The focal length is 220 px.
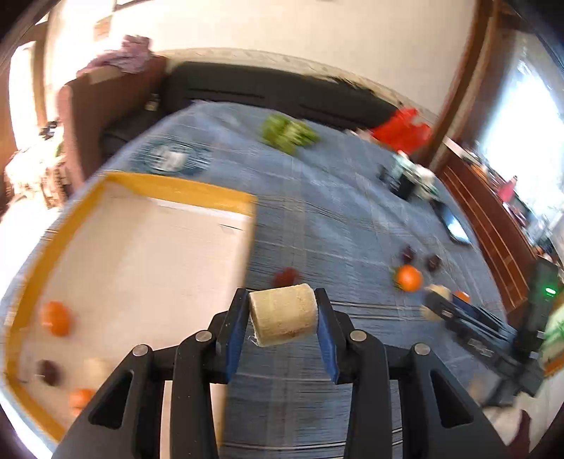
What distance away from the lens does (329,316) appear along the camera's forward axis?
0.087m

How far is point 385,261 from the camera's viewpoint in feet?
0.952

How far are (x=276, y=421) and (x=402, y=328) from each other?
180 millimetres

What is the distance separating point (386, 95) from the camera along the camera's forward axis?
4.219 feet

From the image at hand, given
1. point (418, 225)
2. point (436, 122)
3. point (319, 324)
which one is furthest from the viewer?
point (436, 122)

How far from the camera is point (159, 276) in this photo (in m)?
0.198

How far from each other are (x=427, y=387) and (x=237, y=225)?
25.6 cm

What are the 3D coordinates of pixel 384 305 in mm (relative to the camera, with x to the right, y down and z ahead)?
(128, 84, 238)

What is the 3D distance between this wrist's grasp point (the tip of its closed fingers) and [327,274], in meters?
0.135

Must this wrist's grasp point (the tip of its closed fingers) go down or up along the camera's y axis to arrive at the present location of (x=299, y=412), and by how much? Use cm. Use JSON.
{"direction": "down", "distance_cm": 11.6}

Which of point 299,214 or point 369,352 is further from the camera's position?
point 299,214

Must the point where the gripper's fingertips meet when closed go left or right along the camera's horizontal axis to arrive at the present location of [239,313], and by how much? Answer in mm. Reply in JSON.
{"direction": "left", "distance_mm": 18}

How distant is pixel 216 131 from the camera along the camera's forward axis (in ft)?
1.441

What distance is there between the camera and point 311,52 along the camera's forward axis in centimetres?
114.3

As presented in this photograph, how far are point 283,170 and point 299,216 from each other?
0.390ft

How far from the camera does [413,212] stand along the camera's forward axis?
0.384 m

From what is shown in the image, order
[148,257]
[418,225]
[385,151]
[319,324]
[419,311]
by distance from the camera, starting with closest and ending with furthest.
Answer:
[319,324] → [148,257] → [419,311] → [418,225] → [385,151]

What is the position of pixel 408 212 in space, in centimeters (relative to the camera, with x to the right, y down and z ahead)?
(25.3, -4.9, 37.6)

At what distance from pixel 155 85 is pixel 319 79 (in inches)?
46.84

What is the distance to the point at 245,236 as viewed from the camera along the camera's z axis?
8.36 inches

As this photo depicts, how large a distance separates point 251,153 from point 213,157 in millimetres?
76

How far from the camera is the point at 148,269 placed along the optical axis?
199 mm

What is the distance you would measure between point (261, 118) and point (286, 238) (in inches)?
17.29

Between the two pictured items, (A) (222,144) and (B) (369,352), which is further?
(A) (222,144)

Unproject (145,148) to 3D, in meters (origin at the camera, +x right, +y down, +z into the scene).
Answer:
(-0.266, -0.175, 0.340)

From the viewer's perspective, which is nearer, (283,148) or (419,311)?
(419,311)

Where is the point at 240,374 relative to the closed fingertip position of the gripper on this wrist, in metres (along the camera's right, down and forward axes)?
(-0.035, 0.083, 0.027)
